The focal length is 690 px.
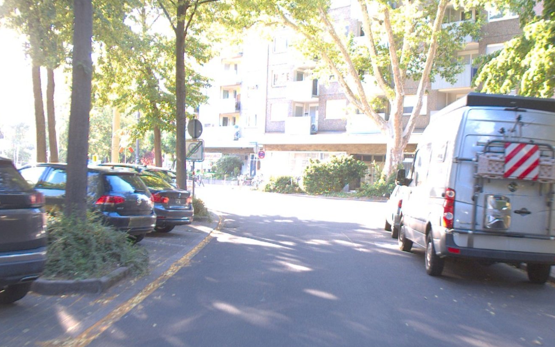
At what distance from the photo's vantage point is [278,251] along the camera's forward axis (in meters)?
13.7

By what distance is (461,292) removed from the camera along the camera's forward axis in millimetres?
9473

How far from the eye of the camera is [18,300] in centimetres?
754

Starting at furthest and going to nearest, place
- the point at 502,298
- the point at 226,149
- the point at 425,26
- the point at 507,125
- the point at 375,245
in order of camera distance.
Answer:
the point at 226,149 → the point at 425,26 → the point at 375,245 → the point at 507,125 → the point at 502,298

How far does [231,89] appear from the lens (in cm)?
7522

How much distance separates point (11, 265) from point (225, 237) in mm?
10066

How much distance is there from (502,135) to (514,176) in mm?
691

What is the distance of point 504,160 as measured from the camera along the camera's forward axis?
9720mm

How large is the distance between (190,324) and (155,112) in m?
26.7

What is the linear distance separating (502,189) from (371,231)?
909cm

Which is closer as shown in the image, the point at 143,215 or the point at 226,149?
the point at 143,215

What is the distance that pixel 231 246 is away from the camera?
47.8 ft

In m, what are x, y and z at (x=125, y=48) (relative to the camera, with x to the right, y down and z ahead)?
(-6.04, -4.75, 27.70)

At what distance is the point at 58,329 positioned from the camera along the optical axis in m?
6.75

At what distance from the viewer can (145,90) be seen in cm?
3191

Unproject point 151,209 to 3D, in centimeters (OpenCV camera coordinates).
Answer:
(-242, 66, 1331)

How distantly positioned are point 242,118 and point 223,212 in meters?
46.7

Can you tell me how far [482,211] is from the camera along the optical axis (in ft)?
32.7

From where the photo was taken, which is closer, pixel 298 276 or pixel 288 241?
pixel 298 276

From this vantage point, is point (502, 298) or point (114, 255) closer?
point (502, 298)

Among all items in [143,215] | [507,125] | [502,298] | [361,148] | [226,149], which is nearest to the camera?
[502,298]

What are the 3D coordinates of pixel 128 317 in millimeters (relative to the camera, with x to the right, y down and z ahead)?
(-1595, 1472, 7438)

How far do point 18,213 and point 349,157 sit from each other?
37.7 meters
